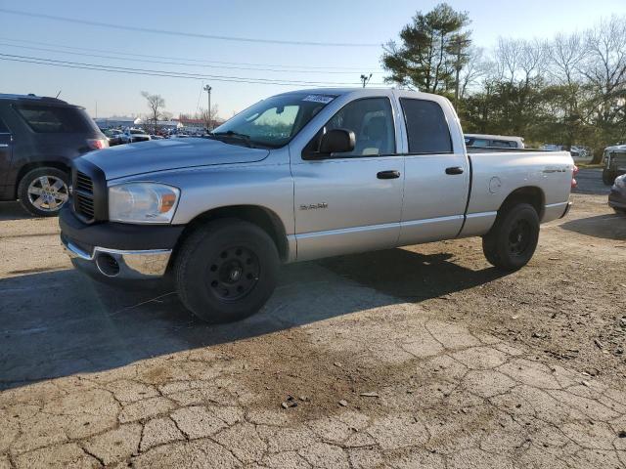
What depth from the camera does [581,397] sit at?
126 inches

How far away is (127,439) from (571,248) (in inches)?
271

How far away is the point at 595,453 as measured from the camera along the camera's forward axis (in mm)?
2629

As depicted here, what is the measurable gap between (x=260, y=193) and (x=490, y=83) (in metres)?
42.5

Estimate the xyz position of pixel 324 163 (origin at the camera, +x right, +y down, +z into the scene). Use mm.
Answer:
(95, -599, 4316)

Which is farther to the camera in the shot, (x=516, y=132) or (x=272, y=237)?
(x=516, y=132)

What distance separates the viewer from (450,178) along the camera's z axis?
5.14 meters

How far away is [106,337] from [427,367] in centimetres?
233

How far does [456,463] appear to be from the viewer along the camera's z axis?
2.51m

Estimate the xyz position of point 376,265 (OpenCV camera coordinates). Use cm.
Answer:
(74, 36, 601)

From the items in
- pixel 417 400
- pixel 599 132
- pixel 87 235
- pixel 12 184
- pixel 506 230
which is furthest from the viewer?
pixel 599 132

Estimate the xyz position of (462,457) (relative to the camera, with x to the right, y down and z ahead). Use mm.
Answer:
(746, 1118, 2559)

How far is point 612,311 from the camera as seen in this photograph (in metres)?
4.77

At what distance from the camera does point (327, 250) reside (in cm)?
452

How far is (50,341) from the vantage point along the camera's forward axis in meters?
3.65

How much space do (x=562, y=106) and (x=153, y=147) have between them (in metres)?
42.7

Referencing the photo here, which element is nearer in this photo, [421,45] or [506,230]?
[506,230]

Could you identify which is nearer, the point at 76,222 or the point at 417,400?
the point at 417,400

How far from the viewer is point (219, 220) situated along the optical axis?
3918 mm

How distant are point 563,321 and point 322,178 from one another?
2454mm

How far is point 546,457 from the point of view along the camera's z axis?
258 cm

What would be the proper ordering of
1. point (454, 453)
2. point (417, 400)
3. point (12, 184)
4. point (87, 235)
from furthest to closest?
point (12, 184) > point (87, 235) > point (417, 400) > point (454, 453)

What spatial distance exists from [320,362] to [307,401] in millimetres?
511
